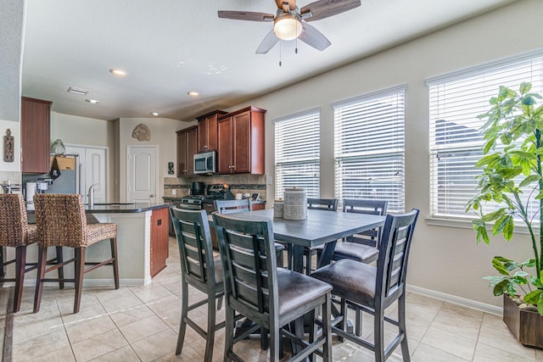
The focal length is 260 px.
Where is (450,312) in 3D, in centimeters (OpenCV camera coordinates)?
(159, 116, 227)

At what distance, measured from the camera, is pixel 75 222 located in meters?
2.21

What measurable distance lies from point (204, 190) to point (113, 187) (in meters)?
2.16

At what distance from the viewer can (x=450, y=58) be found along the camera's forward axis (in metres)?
2.46

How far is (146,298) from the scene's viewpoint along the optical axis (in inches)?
99.4

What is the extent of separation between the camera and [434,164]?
2562mm

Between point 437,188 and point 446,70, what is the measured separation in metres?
1.14

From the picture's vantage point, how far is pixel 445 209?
98.7 inches

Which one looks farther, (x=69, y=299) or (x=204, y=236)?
(x=69, y=299)

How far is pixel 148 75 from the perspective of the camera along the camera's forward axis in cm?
350

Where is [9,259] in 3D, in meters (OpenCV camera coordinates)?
(-2.99, 0.90, 2.93)

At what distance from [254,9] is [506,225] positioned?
102 inches

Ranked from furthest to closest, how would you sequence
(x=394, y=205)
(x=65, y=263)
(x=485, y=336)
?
(x=394, y=205)
(x=65, y=263)
(x=485, y=336)

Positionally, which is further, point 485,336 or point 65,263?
point 65,263

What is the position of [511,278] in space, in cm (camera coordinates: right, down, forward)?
(169, 69, 181)

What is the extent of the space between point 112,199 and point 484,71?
22.7ft

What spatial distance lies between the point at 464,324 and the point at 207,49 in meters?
3.56

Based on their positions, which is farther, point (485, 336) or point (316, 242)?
point (485, 336)

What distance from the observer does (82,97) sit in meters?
4.33

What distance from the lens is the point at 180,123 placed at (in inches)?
239

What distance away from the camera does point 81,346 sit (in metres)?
1.78

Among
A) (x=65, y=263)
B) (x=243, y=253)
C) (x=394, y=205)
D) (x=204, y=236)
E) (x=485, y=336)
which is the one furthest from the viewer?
(x=394, y=205)

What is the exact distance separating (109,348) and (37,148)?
3718mm
